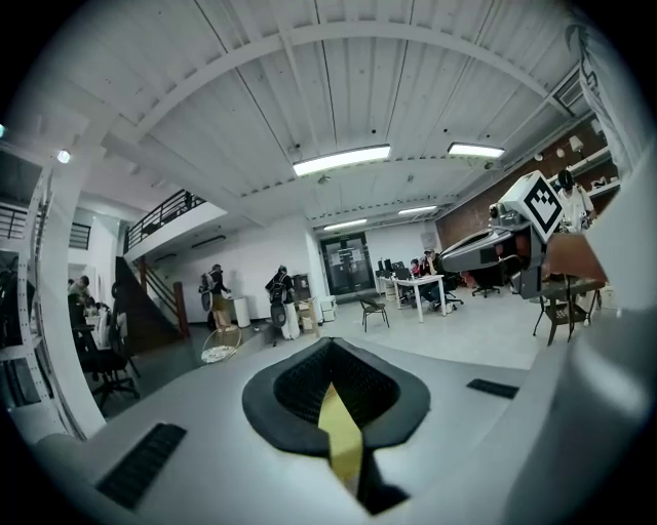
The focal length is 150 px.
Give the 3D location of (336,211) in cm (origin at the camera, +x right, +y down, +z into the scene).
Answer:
(20.9, -139.4, 422.5)

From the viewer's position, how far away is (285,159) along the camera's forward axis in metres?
1.949

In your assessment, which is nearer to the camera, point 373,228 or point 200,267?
point 200,267

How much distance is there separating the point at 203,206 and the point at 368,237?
4729mm

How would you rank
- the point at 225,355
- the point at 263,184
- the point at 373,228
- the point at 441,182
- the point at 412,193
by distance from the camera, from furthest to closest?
the point at 373,228 > the point at 412,193 > the point at 441,182 > the point at 263,184 > the point at 225,355

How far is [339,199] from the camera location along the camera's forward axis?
11.552 feet

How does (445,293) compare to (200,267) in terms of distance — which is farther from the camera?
(200,267)

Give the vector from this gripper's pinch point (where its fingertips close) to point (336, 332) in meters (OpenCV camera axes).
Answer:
(0.141, 1.394, 2.832)

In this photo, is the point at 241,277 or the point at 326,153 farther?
the point at 241,277

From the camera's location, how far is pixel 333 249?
5328 millimetres

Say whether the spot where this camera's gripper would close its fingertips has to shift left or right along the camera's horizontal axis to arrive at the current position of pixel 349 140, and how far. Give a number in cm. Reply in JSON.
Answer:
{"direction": "right", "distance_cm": 27.6}

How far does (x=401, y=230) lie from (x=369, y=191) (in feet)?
8.113

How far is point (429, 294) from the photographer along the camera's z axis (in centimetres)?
287.2

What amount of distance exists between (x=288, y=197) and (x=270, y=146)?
134.8 cm

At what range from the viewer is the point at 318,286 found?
3.986 m

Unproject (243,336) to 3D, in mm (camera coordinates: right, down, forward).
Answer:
(-1600, 1432, 2529)

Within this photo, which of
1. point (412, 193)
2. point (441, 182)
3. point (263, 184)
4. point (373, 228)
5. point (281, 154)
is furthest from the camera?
point (373, 228)

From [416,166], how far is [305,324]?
151.52 inches

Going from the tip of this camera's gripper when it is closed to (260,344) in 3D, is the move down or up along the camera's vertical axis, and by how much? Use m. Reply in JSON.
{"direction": "down", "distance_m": 1.527}

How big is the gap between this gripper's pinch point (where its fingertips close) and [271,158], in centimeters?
244.4

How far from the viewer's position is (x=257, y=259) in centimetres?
375.1

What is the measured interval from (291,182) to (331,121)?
1283 mm

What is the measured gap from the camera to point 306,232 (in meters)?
3.902

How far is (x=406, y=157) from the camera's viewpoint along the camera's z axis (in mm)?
2233

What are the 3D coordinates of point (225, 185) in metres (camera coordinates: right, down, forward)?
(-1.704, -1.258, 2.119)

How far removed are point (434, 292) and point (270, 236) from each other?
3899mm

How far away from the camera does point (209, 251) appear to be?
388.1 centimetres
